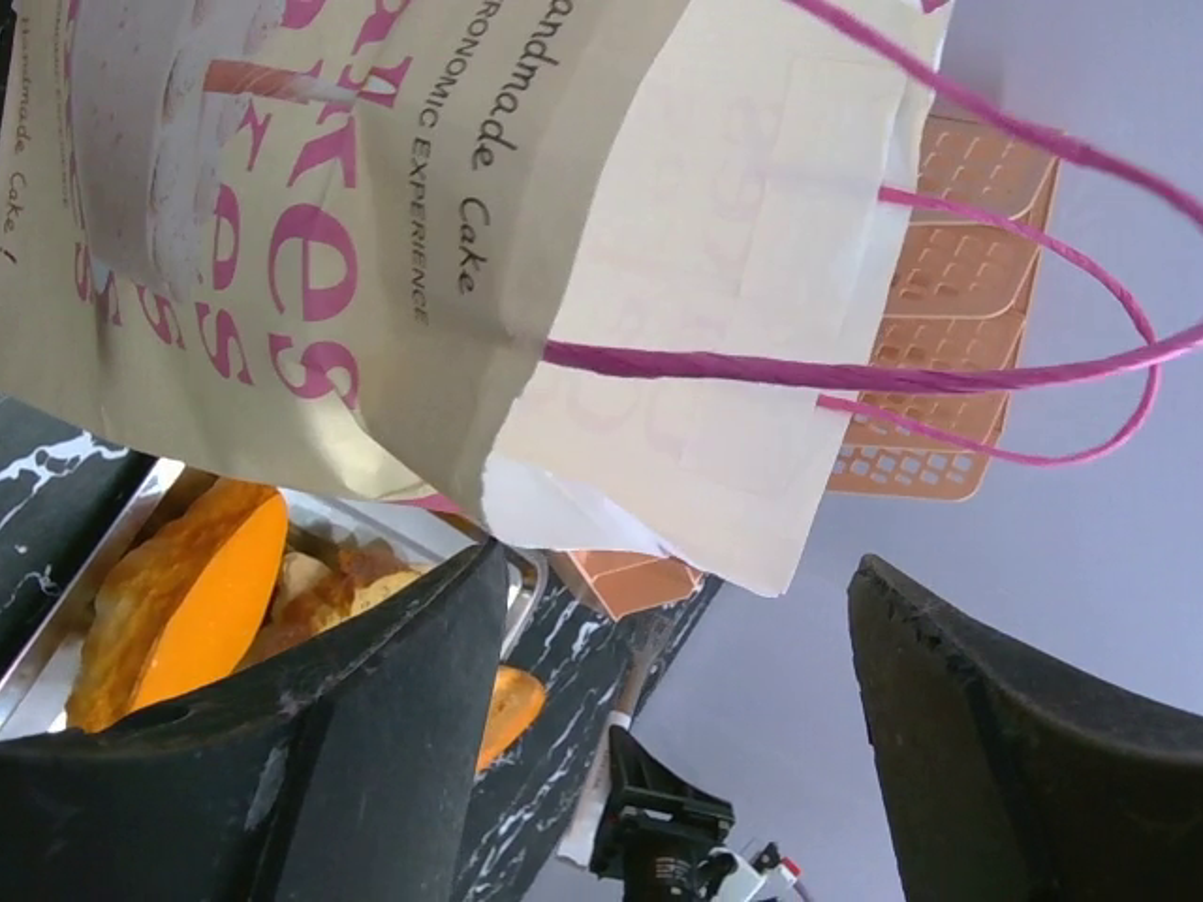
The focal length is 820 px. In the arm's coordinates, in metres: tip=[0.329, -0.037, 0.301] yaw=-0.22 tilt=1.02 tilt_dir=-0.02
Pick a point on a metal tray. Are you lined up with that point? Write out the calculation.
Metal tray: at (21, 713)
Going straight down, the gripper lands at: (127, 303)
Gap right in the image ≈ -0.076 m
Gap up in the image ≈ -0.188 m
Image right, in the arm's axes = (cos(yaw), sin(yaw)) = (cos(-0.22), sin(-0.22)) = (0.976, -0.218)
Image up, in the arm's axes = (-sin(yaw), cos(yaw)) = (0.218, 0.976)
Move = gap right · image right + gap up · image up = -0.076 · (0.976, -0.218) + (-0.188) · (0.218, 0.976) = (-0.115, -0.167) m
New position = tip + move = (0.329, -0.037) + (-0.115, -0.167) = (0.214, -0.204) m
Distance to move = √((-0.115)² + (-0.167)²) = 0.203 m
Lined up (within 0.02 m)? 0.203 ≥ 0.02, so no
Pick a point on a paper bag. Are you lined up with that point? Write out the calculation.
Paper bag: at (343, 196)
Going straight down, the gripper lands at: (127, 303)
Gap right in the image ≈ 0.010 m
Gap up in the image ≈ 0.047 m
Image right, in the arm's axes = (cos(yaw), sin(yaw)) = (cos(-0.22), sin(-0.22)) = (0.976, -0.218)
Image up, in the arm's axes = (-sin(yaw), cos(yaw)) = (0.218, 0.976)
Move = gap right · image right + gap up · image up = 0.010 · (0.976, -0.218) + 0.047 · (0.218, 0.976) = (0.020, 0.044) m
New position = tip + move = (0.329, -0.037) + (0.020, 0.044) = (0.349, 0.007) m
Distance to move = √(0.020² + 0.044²) = 0.048 m
Lined up (within 0.02 m)? 0.048 ≥ 0.02, so no
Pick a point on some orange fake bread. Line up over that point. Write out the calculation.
Orange fake bread: at (187, 590)
Going straight down, the gripper lands at: (127, 303)
Gap right in the image ≈ -0.010 m (measured parallel to the ground, though from here the point appears right of the landing spot)
Gap up in the image ≈ -0.147 m
Image right, in the arm's axes = (cos(yaw), sin(yaw)) = (cos(-0.22), sin(-0.22)) = (0.976, -0.218)
Image up, in the arm's axes = (-sin(yaw), cos(yaw)) = (0.218, 0.976)
Move = gap right · image right + gap up · image up = -0.010 · (0.976, -0.218) + (-0.147) · (0.218, 0.976) = (-0.042, -0.141) m
New position = tip + move = (0.329, -0.037) + (-0.042, -0.141) = (0.287, -0.178) m
Distance to move = √((-0.042)² + (-0.141)²) = 0.147 m
Already lined up (within 0.02 m)? 0.147 ≥ 0.02, so no
